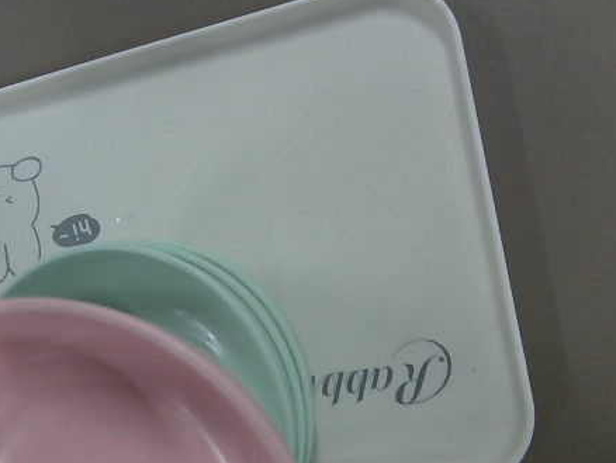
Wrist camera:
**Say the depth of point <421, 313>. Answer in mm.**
It's 287 mm away.

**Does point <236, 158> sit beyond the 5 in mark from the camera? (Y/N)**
Y.

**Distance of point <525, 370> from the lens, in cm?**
Looks like 27.5 cm.

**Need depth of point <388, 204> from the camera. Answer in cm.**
Point <388, 204> sits about 29.1 cm away.

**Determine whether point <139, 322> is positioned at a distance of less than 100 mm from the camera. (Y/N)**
N.

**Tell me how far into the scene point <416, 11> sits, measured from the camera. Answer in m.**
Around 0.286 m.

